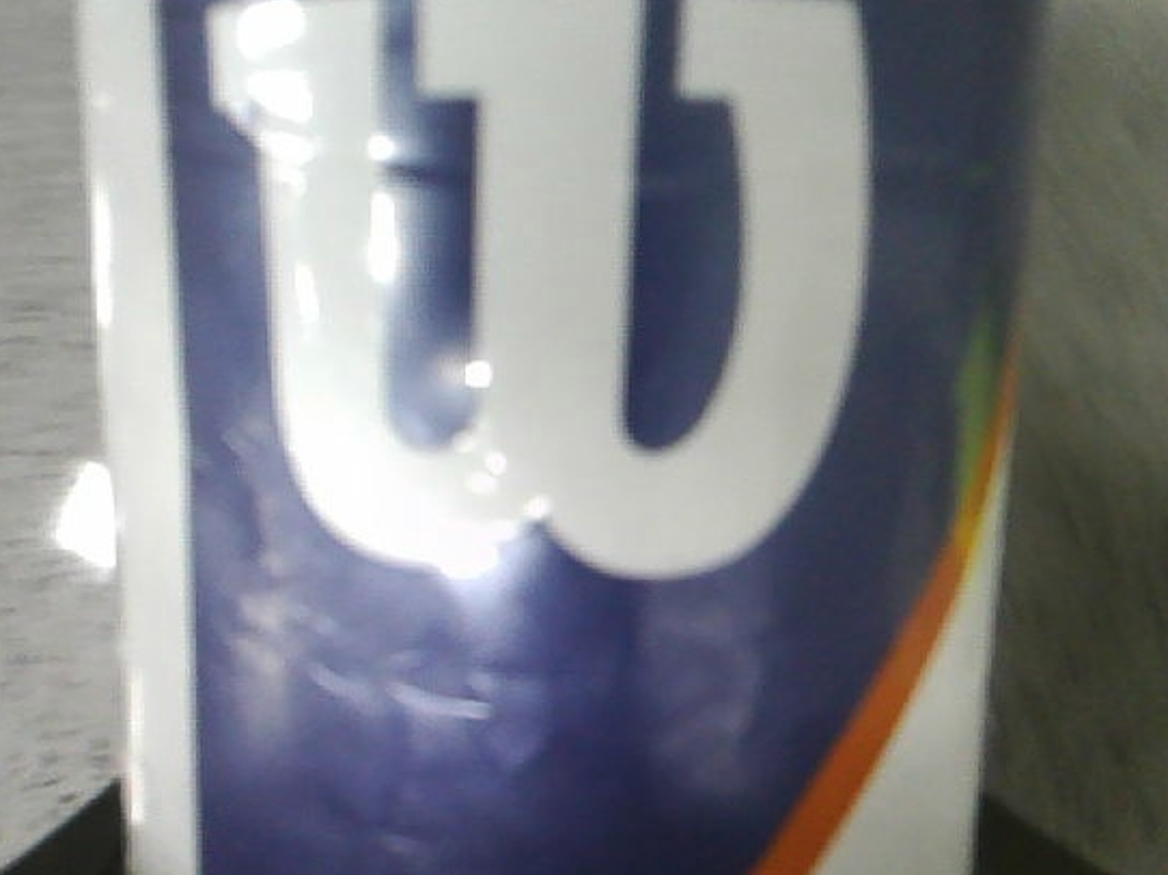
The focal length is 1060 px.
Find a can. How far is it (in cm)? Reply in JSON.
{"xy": [557, 352], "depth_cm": 6.1}
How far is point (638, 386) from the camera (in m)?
0.06
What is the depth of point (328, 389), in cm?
6.2
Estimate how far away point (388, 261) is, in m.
0.06
